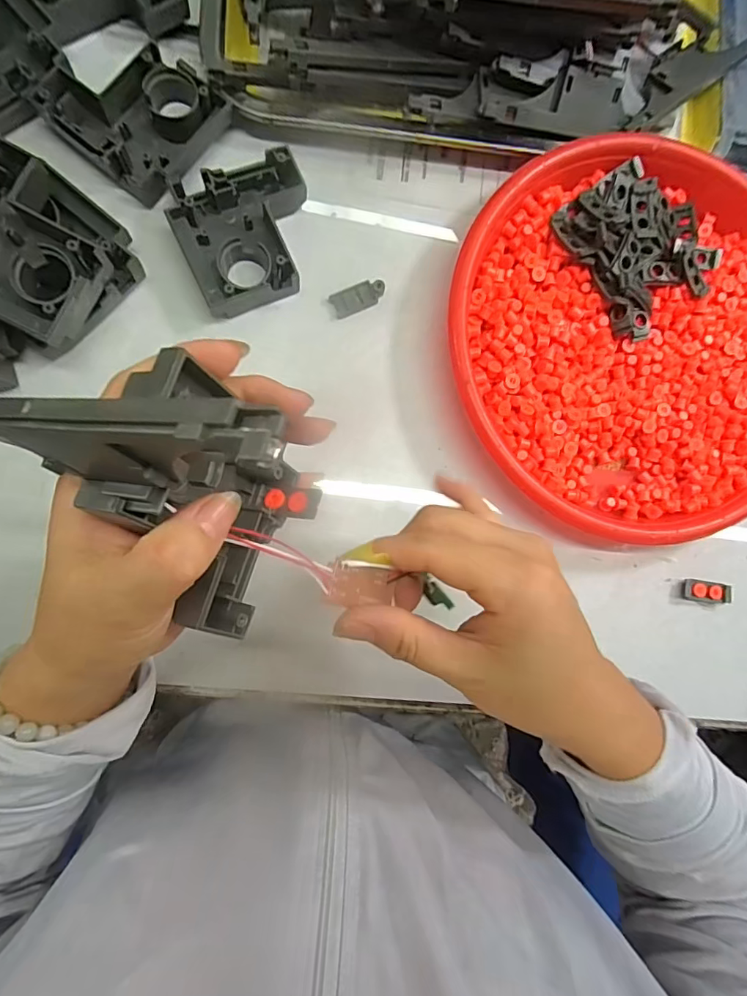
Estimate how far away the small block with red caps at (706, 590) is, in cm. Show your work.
Endpoints: (680, 588), (731, 596)
Physical span ≈ 3.6 cm
Apparent span = √((731 − 680)² + (596 − 588)²) = 52 px
Focal length ≈ 490 px
Distance from the camera = focal length × physical span ÷ apparent span = 490 × 3.6 ÷ 52 = 33.9 cm
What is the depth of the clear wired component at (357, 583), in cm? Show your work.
Endpoints: (328, 582), (395, 582)
Physical span ≈ 2.6 cm
Apparent span = 395 − 328 = 67 px
Distance from the camera = focal length × physical span ÷ apparent span = 490 × 2.6 ÷ 67 = 19.0 cm
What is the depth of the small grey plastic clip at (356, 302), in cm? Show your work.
Endpoints: (331, 309), (385, 286)
Physical span ≈ 3.7 cm
Apparent span = √((385 − 331)² + (309 − 286)²) = 59 px
Distance from the camera = focal length × physical span ÷ apparent span = 490 × 3.7 ÷ 59 = 30.7 cm
